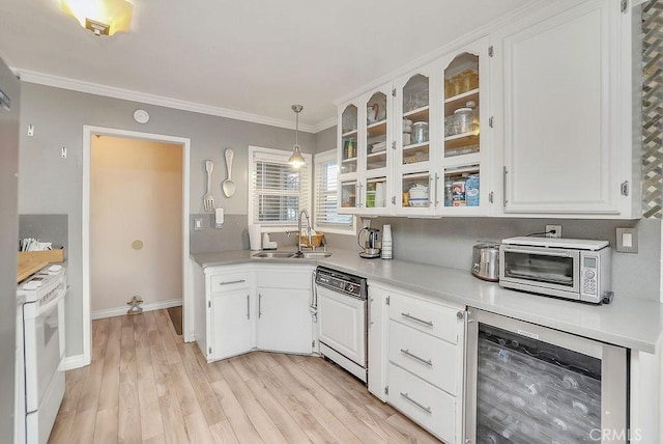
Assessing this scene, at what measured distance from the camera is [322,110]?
10.6ft

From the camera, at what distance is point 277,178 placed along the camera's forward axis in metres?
3.65

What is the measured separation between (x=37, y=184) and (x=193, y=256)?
4.22 ft

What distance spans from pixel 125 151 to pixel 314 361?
337 centimetres

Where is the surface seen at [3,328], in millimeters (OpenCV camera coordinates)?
(-948, 307, 880)

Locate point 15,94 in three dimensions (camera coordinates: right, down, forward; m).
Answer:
(-1.02, -0.41, 0.99)

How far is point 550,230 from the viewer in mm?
1771

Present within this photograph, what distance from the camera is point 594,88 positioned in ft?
4.55

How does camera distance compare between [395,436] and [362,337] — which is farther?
[362,337]

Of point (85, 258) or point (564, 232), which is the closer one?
point (564, 232)

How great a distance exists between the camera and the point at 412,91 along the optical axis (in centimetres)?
227

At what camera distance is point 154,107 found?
2.88 m

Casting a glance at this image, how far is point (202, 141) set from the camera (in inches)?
123

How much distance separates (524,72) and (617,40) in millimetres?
367

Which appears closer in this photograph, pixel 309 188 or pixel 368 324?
pixel 368 324

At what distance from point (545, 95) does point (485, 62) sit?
0.43m

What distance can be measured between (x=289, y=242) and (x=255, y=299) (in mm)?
1066

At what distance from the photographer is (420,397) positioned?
70.6 inches

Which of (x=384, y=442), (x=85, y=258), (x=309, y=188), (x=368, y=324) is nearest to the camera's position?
(x=384, y=442)

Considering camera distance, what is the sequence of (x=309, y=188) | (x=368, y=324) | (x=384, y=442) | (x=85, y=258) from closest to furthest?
1. (x=384, y=442)
2. (x=368, y=324)
3. (x=85, y=258)
4. (x=309, y=188)

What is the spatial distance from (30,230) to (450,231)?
324 cm

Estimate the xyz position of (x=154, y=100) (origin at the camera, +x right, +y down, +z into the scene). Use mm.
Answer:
(-1653, -1139, 2850)

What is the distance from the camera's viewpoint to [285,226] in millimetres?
3666
